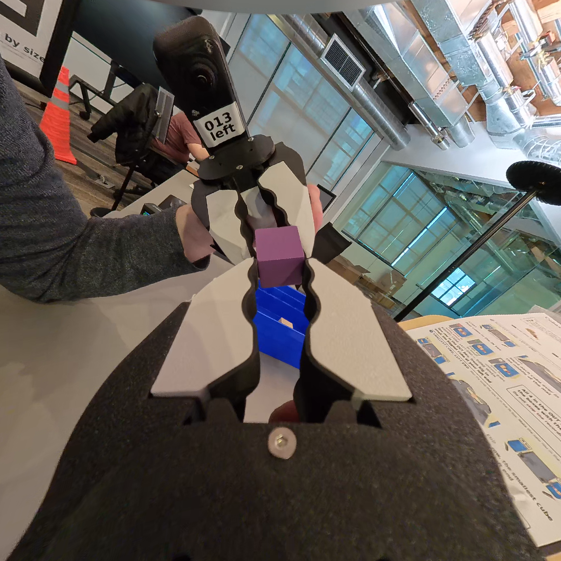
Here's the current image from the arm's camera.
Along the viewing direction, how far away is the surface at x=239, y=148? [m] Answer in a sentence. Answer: The camera is 0.216 metres from the surface at x=239, y=148.
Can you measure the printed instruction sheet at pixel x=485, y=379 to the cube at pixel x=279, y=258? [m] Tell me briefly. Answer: Best guess: 0.435 metres.
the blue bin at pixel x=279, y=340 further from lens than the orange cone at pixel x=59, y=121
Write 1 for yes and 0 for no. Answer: 0
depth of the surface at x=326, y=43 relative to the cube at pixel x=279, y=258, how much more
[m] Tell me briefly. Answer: By about 3.415 metres.
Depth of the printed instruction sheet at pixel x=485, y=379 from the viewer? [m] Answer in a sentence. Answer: Its depth is about 0.367 metres.
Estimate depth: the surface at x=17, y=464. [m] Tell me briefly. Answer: Estimated at 0.220 metres.
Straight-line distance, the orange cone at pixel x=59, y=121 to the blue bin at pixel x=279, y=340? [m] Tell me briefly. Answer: Approximately 2.786 metres.
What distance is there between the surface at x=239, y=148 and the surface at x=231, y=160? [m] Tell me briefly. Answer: Somewhere around 0.018 metres.
